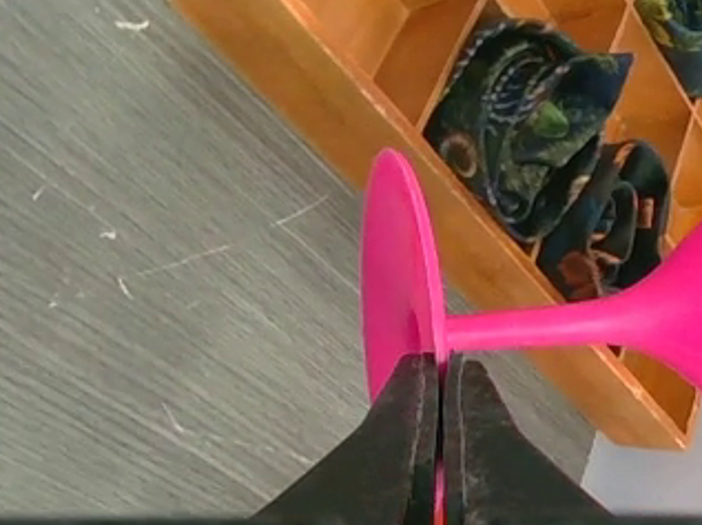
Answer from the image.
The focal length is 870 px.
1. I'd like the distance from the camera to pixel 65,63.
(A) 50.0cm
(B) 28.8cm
(B) 28.8cm
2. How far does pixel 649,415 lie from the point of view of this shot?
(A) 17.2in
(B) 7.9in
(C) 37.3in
(A) 17.2in
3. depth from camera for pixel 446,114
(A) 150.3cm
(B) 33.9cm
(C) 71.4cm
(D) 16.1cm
(B) 33.9cm
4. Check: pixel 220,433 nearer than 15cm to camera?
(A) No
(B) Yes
(A) No
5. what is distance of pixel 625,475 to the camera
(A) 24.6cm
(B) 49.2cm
(B) 49.2cm
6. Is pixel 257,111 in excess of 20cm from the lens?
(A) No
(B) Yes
(B) Yes
